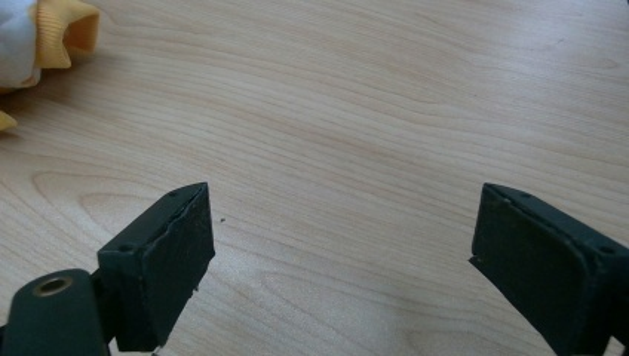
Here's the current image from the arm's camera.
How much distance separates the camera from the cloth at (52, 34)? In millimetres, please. About 160 millimetres from the camera.
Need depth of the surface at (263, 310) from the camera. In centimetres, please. It's 11.8 centimetres away.
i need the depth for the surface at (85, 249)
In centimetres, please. It's roughly 12.8 centimetres from the lens.
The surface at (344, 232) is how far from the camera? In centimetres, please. Around 13.7 centimetres.
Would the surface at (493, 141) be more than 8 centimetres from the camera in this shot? Yes
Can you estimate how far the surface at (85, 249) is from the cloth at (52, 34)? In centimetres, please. It's about 11.3 centimetres.
